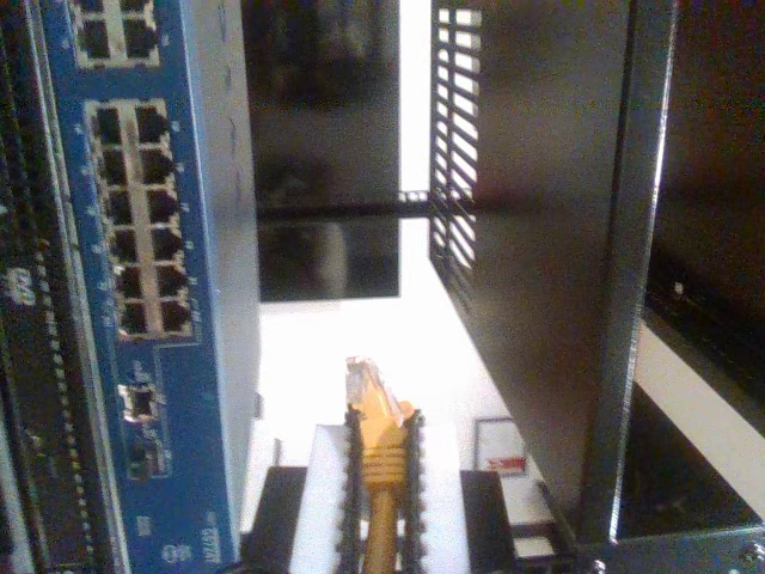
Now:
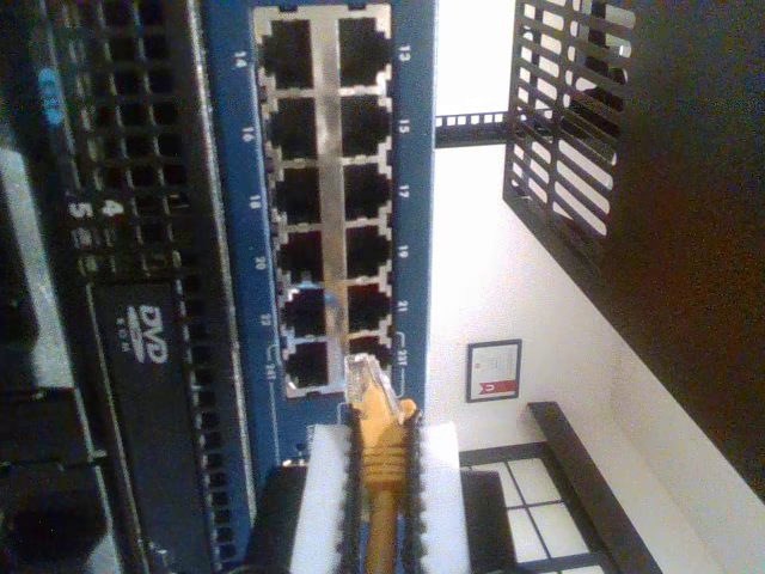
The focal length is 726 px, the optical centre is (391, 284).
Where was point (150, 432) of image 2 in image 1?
[24, 351]
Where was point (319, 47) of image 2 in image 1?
[124, 122]
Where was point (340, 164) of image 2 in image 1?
[142, 189]
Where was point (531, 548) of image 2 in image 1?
out of view
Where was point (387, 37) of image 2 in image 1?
[164, 117]
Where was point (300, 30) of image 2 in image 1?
[112, 113]
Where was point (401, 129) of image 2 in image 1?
[179, 169]
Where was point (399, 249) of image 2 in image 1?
[186, 243]
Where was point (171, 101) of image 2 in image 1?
[32, 149]
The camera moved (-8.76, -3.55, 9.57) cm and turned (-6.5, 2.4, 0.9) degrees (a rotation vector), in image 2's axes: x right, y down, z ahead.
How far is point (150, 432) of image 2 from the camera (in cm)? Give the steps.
Same point in image 1: (24, 351)
Lens distortion: small
With the camera's turn undone = (24, 351) rotated by (6.5, -2.4, -0.9) degrees = (-13, 275)
Disparity in x = -13 - 150 = -163 px
Pixels from centre = -13 - 391 = -404 px
Depth = (focal length * move right - pixels from centre * move ahead) / disparity = (726 * (-8.76) - (-404) * 9.57) / (-163) = (-6359.76 - (-3866.28)) / (-163) = -2493.48 / (-163) = 15.3 cm
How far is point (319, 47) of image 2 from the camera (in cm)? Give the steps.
Same point in image 1: (124, 122)
Lens distortion: small
With the camera's turn undone = (124, 122) rotated by (6.5, -2.4, -0.9) degrees = (76, 34)
Disparity in x = 76 - 319 = -243 px
Pixels from centre = 76 - 391 = -315 px
Depth = (focal length * move right - pixels from centre * move ahead) / disparity = (726 * (-8.76) - (-315) * 9.57) / (-243) = (-6359.76 - (-3014.55)) / (-243) = -3345.21 / (-243) = 13.8 cm
